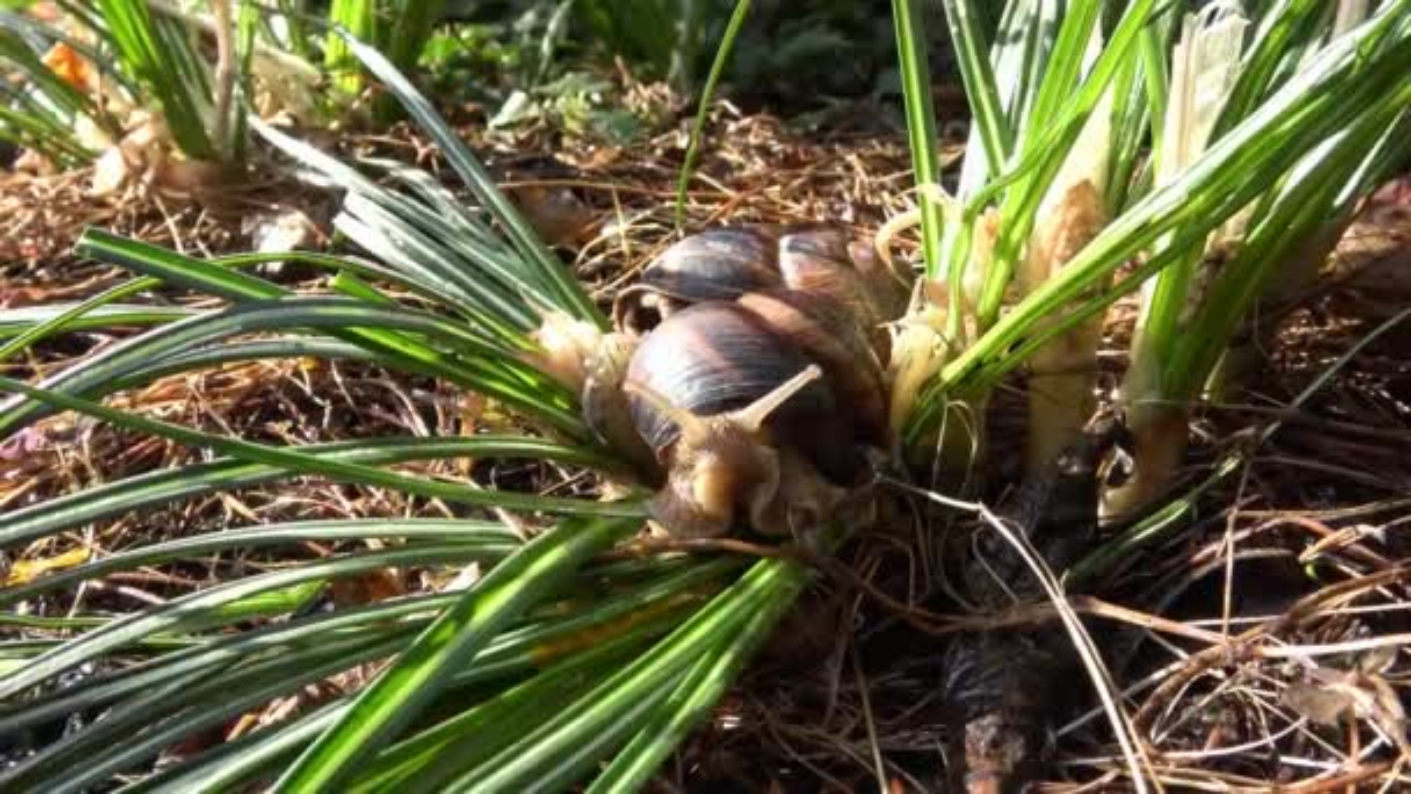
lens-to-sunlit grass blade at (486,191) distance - 53.3 centimeters
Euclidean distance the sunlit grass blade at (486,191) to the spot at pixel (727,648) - 13.0 centimeters
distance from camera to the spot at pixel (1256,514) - 49.4 centimeters
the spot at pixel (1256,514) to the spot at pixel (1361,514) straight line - 2.1 centimeters
